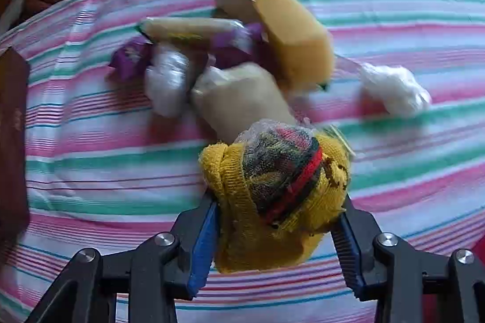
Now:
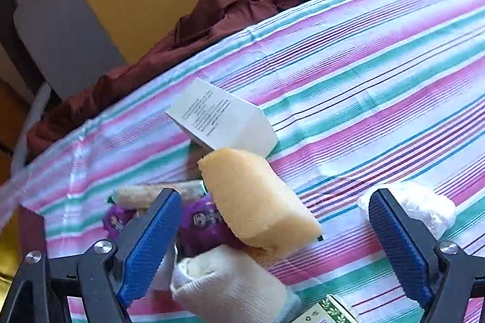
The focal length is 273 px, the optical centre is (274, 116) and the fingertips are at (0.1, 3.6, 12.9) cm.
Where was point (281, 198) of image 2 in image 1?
[319, 26]
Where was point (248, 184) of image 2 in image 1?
[295, 12]
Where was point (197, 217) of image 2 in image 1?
[234, 40]
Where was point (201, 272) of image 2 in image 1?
[235, 74]
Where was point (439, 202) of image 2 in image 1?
[421, 88]
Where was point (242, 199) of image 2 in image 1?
[289, 20]
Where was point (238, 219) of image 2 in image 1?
[285, 30]
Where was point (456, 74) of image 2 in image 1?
[445, 26]
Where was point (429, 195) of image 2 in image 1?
[413, 81]
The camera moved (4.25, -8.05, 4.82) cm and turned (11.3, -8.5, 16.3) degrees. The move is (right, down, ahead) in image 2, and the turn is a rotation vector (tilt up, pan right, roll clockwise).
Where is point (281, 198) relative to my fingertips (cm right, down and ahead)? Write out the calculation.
In image 1: (319, 26)
Lens distortion: small
Without the rotation = (319, 26) rotated by (-11.3, 8.5, -16.3) degrees = (339, 66)
Shift in y = 66 - 198 = -132 px
Pixels from centre = 66 - 116 = -50 px
Depth = (focal length * move down - pixels from centre * move ahead) / shift = (273 * (-8.05) - (-50) * 4.82) / (-132) = (-2197.65 - (-241)) / (-132) = -1956.65 / (-132) = 14.8 cm
Right of the camera ≈ 0.4 cm
Down from the camera ≈ 4.6 cm
From the fingertips = (right, down, depth) - fingertips = (0.4, 4.6, 14.8) - (0.1, 3.6, 12.9) = (0.3, 1.0, 1.9) cm
Would the fingertips close on that exact spot? no
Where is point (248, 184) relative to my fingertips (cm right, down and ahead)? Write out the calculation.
In image 1: (295, 12)
Lens distortion: small
Without the rotation = (295, 12) rotated by (-11.3, 8.5, -16.3) degrees = (312, 61)
Shift in y = 61 - 184 = -123 px
Pixels from centre = 61 - 116 = -55 px
Depth = (focal length * move down - pixels from centre * move ahead) / shift = (273 * (-8.05) - (-55) * 4.82) / (-123) = (-2197.65 - (-265.1)) / (-123) = -1932.55 / (-123) = 15.7 cm
Right of the camera = (x - centre x) * depth / focal length = (248 - 274) * 15.7 / 273 = -1.5 cm
Down from the camera = (y - centre y) * depth / focal length = (184 - 116) * 15.7 / 273 = 3.9 cm
From the fingertips = (right, down, depth) - fingertips = (-1.5, 3.9, 15.7) - (0.1, 3.6, 12.9) = (-1.6, 0.3, 2.8) cm
Would the fingertips close on that exact spot? no
